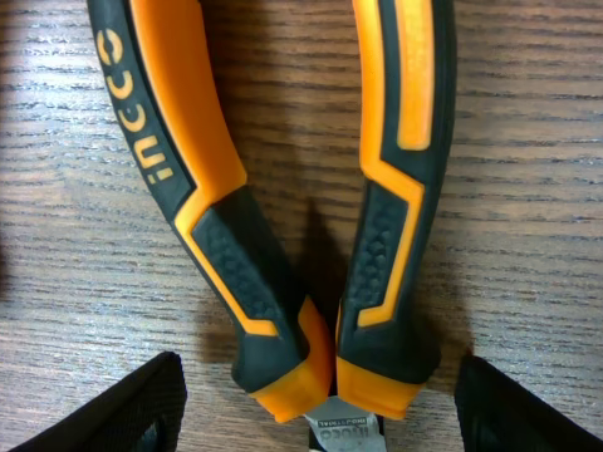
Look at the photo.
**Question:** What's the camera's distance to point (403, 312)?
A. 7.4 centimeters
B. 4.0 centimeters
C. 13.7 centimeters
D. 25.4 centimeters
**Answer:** A

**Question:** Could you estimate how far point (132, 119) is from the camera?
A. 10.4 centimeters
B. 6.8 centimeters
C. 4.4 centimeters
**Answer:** B

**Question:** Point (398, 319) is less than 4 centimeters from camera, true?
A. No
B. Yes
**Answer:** A

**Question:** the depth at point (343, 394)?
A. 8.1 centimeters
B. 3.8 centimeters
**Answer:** A

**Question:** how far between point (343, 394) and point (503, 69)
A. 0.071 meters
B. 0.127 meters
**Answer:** A

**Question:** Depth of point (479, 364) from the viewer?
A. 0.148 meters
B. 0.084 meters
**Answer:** B

